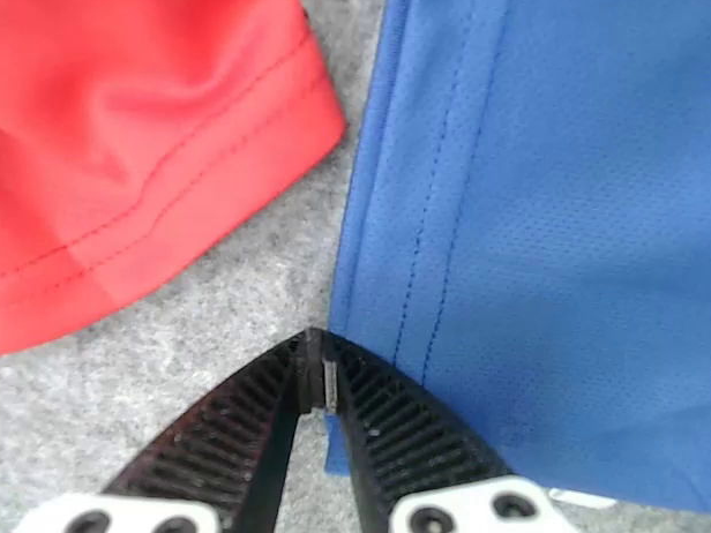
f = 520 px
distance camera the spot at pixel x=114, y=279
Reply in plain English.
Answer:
Seen from the camera, the spot at pixel x=114, y=279 lies at a depth of 4.5 inches.
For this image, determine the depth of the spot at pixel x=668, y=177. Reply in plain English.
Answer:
The camera sees the spot at pixel x=668, y=177 at a depth of 4.3 inches.
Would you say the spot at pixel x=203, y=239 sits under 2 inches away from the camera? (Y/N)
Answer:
N.
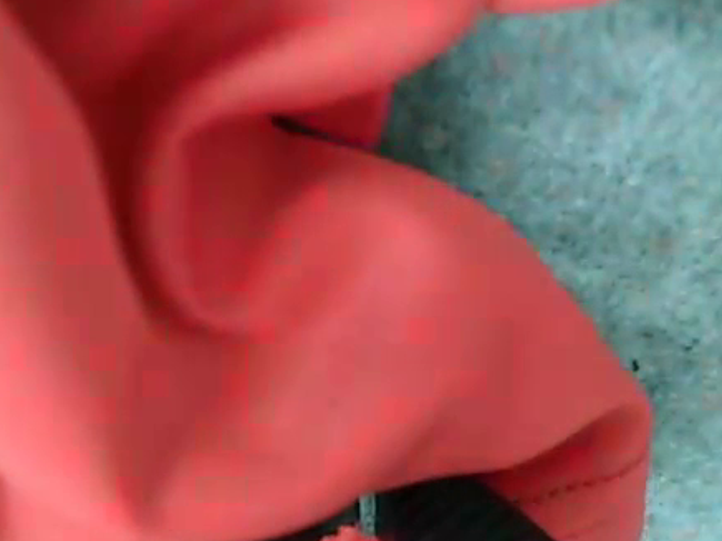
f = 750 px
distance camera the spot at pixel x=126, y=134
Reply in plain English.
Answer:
Seen from the camera, the spot at pixel x=126, y=134 lies at a depth of 3.9 inches.
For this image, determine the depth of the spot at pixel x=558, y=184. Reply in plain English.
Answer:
The camera sees the spot at pixel x=558, y=184 at a depth of 4.5 inches.
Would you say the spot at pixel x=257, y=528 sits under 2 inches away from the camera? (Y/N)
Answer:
N.
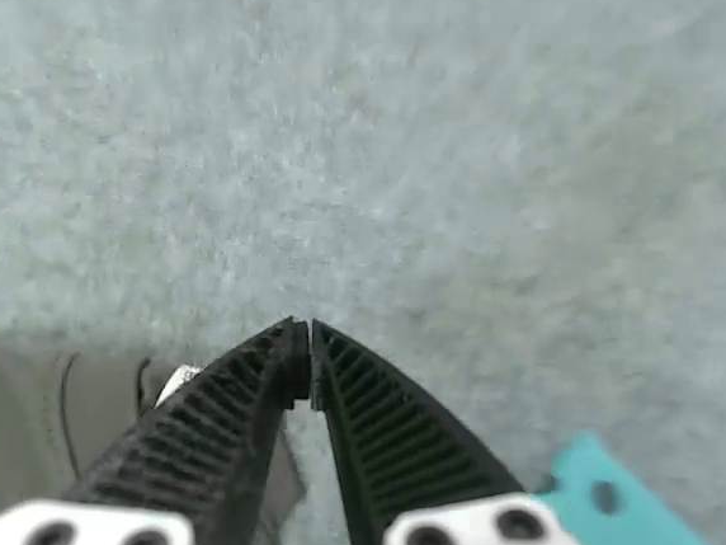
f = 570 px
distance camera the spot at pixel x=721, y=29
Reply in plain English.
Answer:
Seen from the camera, the spot at pixel x=721, y=29 lies at a depth of 9.7 inches.
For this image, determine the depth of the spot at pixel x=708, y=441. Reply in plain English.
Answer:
The camera sees the spot at pixel x=708, y=441 at a depth of 8.9 inches.
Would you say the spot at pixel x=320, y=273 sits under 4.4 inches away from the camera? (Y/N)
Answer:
N.
